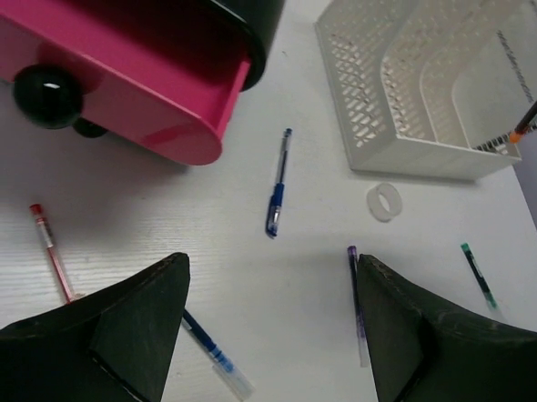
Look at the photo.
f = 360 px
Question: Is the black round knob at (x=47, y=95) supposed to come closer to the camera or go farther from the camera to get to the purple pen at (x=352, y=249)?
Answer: farther

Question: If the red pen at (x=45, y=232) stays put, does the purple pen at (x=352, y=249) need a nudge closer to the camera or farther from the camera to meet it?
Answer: closer

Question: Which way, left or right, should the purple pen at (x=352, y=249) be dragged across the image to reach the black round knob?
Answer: left

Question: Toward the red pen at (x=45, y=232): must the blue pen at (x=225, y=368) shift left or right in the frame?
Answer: left

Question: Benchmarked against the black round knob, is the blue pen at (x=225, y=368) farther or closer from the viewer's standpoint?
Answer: farther

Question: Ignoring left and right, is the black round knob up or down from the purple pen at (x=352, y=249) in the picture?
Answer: up

